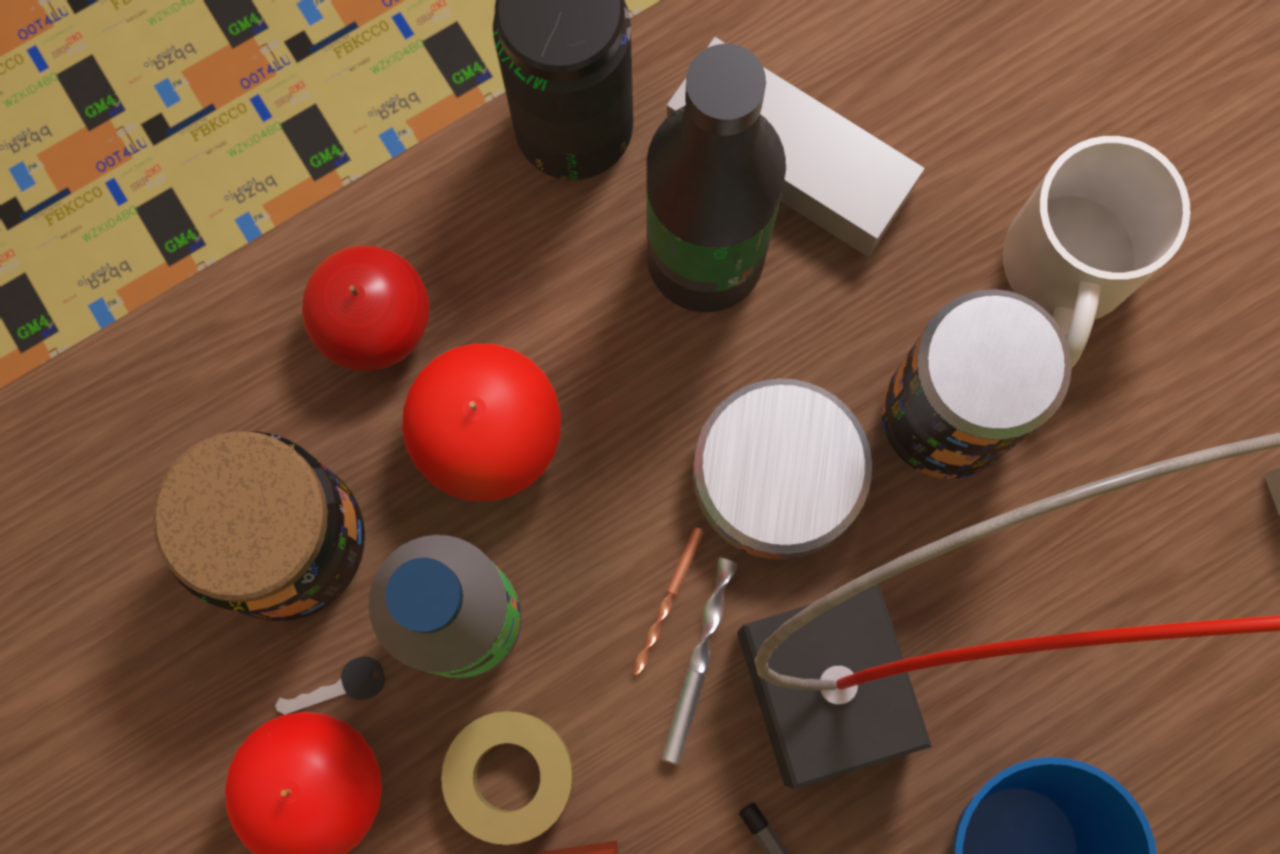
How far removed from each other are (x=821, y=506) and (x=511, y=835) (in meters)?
0.21

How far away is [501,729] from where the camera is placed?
0.79m

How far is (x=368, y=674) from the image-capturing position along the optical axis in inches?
31.81

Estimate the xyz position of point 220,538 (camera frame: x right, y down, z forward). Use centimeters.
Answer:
(-18.2, 4.8, 72.4)

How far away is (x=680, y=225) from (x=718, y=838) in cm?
29.6

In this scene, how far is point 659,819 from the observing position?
2.617ft

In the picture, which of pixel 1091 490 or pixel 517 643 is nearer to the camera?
pixel 1091 490

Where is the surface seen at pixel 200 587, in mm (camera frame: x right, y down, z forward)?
(-190, 69, 720)

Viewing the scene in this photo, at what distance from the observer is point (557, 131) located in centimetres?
78.1

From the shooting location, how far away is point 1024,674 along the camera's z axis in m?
0.81

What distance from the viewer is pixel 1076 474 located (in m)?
0.83

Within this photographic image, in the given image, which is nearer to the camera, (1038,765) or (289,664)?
(1038,765)

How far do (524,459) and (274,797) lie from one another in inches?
7.38

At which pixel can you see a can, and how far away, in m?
[781,469], 0.792 m

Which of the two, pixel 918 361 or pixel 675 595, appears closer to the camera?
pixel 918 361

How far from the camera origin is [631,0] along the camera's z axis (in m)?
1.85

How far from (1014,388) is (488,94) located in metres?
1.22

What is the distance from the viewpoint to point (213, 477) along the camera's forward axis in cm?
72.8
